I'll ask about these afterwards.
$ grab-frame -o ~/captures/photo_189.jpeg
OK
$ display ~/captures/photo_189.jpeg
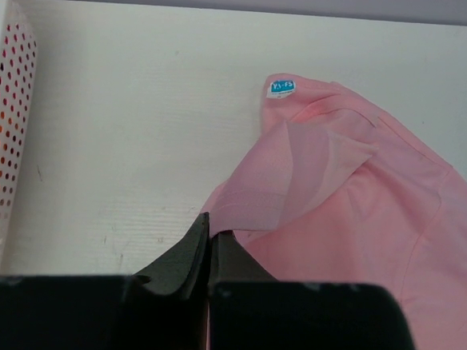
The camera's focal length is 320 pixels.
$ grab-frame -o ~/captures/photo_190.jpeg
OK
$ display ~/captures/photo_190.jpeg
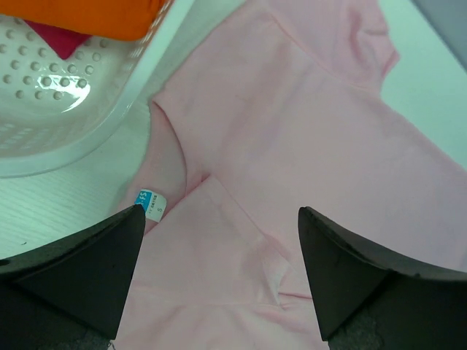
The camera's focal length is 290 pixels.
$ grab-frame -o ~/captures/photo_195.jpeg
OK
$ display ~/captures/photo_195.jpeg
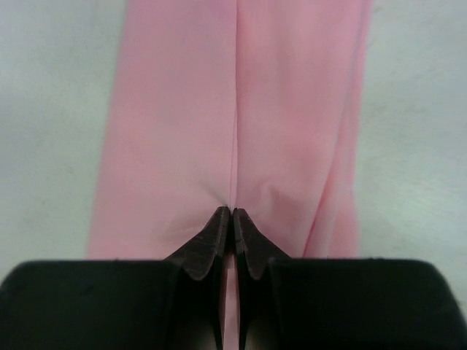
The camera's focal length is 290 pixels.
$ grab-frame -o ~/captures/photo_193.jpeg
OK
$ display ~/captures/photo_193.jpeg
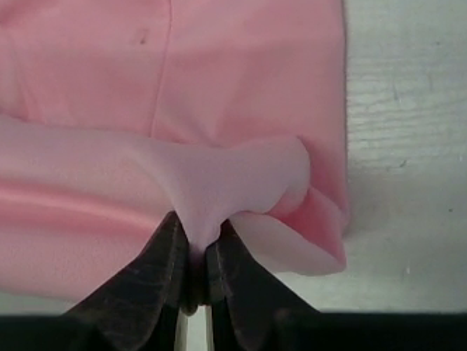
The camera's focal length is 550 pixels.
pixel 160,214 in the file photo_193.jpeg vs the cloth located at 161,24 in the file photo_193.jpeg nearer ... Pixel 160,214 in the file photo_193.jpeg
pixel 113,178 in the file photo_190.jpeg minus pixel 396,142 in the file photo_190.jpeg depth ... -0.112 meters
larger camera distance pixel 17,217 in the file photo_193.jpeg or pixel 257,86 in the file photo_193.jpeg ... Pixel 257,86 in the file photo_193.jpeg
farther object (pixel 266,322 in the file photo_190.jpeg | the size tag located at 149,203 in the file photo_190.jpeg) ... Pixel 266,322 in the file photo_190.jpeg
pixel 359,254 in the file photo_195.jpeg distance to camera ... 0.196 meters
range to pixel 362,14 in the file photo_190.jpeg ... 0.312 meters
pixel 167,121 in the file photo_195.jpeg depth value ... 0.204 meters
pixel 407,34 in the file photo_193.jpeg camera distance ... 0.258 meters
